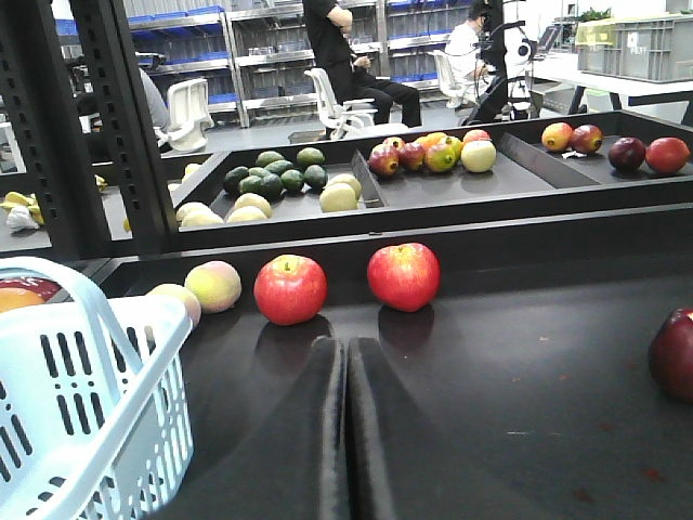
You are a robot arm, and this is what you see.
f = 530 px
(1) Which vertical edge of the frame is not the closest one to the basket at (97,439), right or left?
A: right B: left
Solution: A
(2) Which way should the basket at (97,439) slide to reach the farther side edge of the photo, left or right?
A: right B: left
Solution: A
